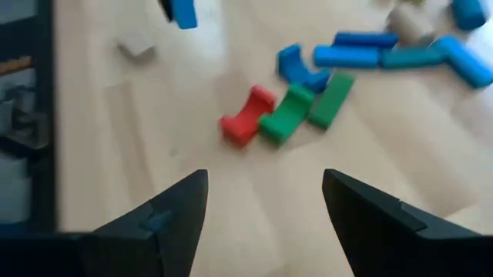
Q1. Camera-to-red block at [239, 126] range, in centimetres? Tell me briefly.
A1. Around 25.4 cm.

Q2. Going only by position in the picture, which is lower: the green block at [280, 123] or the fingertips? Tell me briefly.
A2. In the picture, the fingertips appear lower than the green block at [280, 123].

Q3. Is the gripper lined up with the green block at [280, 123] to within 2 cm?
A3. no

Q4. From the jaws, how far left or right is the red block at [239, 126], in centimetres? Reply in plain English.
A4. Roughly 1.7 cm to the left for the red block at [239, 126].

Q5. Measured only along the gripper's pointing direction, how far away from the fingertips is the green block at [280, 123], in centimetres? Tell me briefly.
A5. Roughly 15.7 cm ahead of the tips.

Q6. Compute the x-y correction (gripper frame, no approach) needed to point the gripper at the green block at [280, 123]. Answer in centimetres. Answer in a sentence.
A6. Aligning the claw with the green block at [280, 123] in gripper coordinates takes 2.6 cm to the right and 2.4 cm down.

